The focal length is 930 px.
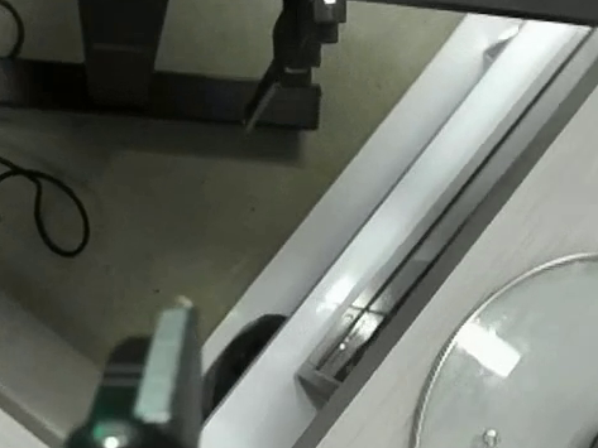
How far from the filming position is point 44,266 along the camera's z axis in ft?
4.83

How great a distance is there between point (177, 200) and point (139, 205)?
0.06 metres

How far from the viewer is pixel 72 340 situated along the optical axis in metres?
1.48

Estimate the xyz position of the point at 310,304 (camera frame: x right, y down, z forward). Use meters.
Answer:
(0.012, 0.087, 0.997)

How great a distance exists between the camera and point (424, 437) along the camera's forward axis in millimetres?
547

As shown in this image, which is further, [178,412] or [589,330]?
[589,330]

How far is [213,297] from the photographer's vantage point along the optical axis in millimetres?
1519

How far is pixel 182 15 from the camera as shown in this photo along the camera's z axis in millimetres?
1518

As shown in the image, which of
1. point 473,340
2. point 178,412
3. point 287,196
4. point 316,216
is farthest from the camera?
point 287,196

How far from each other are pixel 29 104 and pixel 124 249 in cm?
27.2

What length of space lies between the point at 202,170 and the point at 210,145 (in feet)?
0.14

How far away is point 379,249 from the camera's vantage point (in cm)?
100.3

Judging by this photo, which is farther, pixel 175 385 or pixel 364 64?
pixel 364 64

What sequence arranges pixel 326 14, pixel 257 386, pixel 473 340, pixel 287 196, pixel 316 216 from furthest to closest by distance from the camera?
pixel 287 196 → pixel 316 216 → pixel 257 386 → pixel 473 340 → pixel 326 14

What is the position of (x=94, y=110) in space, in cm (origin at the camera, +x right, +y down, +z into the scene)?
(-32.3, -17.9, 145.6)

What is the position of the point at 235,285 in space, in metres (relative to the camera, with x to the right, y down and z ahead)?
(-0.105, 0.103, 1.526)

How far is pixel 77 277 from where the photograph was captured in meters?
1.48

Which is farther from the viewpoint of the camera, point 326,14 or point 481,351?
point 481,351

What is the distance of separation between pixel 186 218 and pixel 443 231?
0.67m

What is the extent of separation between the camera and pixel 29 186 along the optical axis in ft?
4.84

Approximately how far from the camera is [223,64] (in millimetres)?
1530

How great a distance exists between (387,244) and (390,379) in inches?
18.14

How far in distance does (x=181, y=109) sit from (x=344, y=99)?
0.28 metres
